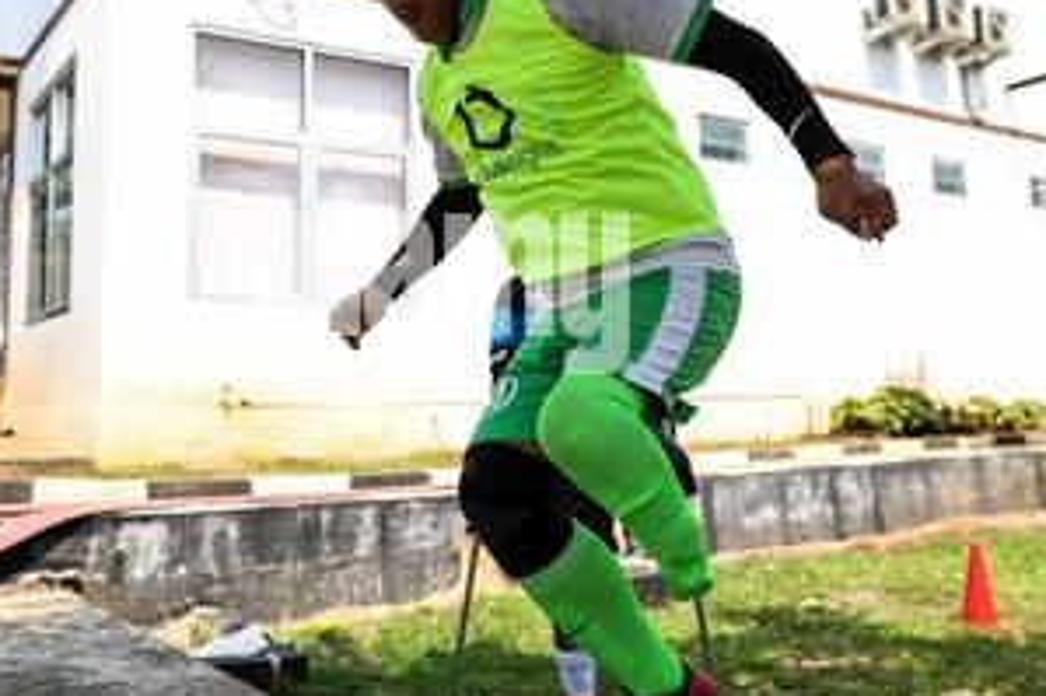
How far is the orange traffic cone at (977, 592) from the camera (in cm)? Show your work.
Edge pixels: (979, 544), (979, 630)
Real size ~ 36.0 cm
Size in the image = 630 - 544 = 86 px
Focal length ~ 1000 px
Depth = focal length * real size / size in the image = 1000 * 36.0 / 86 = 418.6 cm
